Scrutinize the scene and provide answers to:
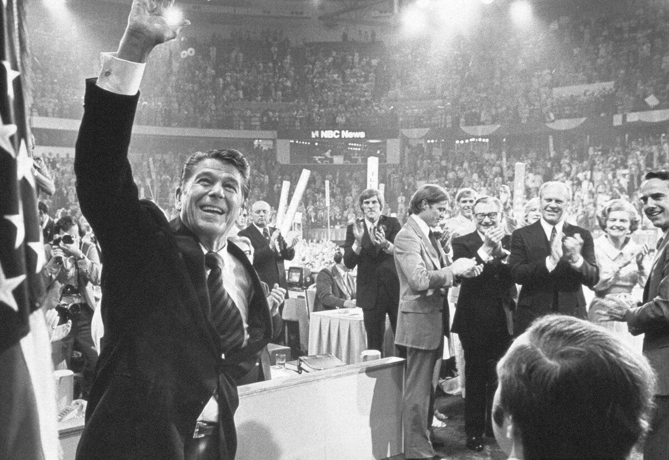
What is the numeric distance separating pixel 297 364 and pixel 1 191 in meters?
2.83

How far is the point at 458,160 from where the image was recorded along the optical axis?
54.2 ft

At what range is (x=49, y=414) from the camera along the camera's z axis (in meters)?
0.61

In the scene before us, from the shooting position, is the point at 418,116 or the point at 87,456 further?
the point at 418,116

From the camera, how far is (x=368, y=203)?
183 inches

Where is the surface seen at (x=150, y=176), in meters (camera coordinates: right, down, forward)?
(-4.77, -1.39, 15.94)

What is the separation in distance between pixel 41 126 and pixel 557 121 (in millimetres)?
12499

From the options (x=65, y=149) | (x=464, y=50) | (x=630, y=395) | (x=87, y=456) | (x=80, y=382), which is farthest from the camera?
(x=464, y=50)

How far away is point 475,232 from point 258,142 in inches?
561

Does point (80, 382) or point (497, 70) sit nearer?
point (80, 382)

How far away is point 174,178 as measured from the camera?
53.3ft

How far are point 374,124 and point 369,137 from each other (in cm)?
42

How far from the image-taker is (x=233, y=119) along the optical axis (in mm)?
17359

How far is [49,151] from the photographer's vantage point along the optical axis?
14672 millimetres

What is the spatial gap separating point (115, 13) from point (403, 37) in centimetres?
849

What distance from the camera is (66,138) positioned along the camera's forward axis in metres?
15.1

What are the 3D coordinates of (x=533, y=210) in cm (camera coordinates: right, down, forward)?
(181, -18, 558)

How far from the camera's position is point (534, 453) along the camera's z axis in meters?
0.87

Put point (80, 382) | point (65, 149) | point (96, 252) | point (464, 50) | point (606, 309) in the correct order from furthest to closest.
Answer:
point (464, 50)
point (65, 149)
point (96, 252)
point (80, 382)
point (606, 309)

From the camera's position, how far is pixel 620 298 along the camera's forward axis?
2.71m

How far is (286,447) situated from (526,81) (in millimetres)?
15762

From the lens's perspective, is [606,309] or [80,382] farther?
[80,382]

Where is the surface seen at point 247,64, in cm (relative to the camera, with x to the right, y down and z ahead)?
(-260, -495, 1844)
